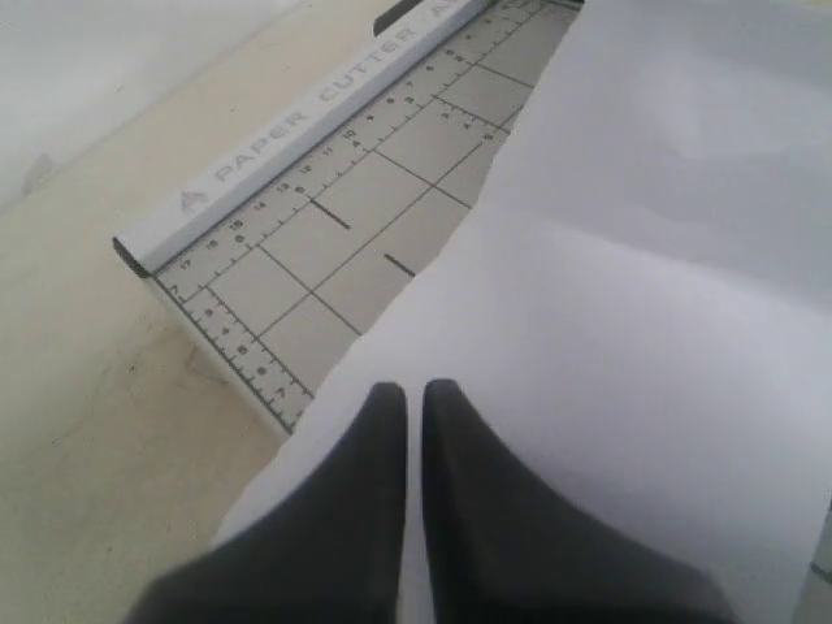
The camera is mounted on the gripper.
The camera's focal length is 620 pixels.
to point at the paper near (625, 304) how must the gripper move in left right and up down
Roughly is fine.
right by 0.06 m / up by 0.01 m
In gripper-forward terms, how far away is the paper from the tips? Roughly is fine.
0.04 m
